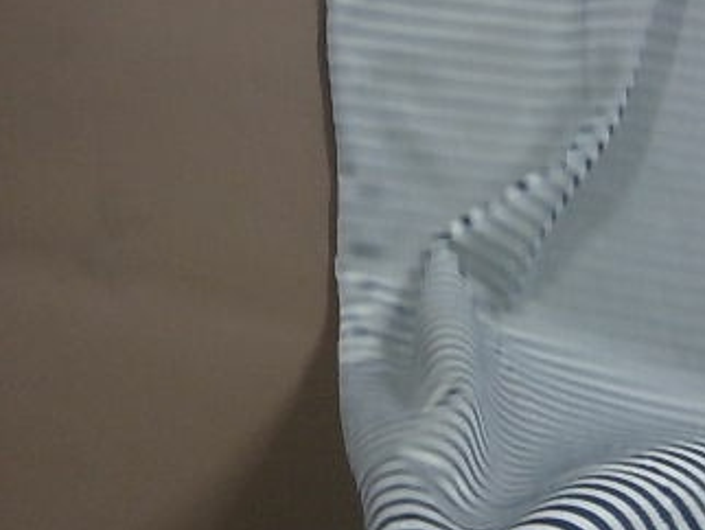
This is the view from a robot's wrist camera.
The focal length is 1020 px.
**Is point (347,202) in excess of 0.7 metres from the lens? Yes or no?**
No.

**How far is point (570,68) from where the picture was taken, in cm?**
33.4 centimetres.

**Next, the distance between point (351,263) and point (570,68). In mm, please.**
97 millimetres.

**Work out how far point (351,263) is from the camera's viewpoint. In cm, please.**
33.3 centimetres.

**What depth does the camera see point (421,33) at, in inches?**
12.9 inches.

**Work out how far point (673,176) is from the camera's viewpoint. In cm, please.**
34.1 centimetres.

